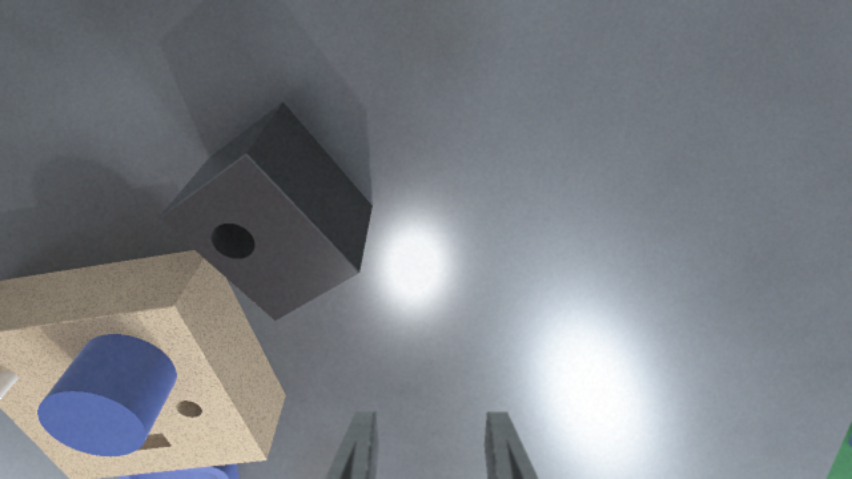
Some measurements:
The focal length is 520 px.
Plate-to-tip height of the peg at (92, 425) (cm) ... 3.6
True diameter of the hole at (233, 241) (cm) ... 1.8
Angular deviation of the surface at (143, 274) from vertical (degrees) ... 0
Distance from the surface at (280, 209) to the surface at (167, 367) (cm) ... 12.0
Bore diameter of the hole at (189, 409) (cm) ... 1.4
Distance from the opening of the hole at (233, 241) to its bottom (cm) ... 1.5
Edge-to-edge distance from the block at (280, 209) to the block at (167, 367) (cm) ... 4.0
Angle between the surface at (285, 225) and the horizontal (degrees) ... 0
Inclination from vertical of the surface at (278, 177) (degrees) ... 1
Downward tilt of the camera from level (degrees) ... 56
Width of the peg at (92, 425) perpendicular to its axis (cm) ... 4.7
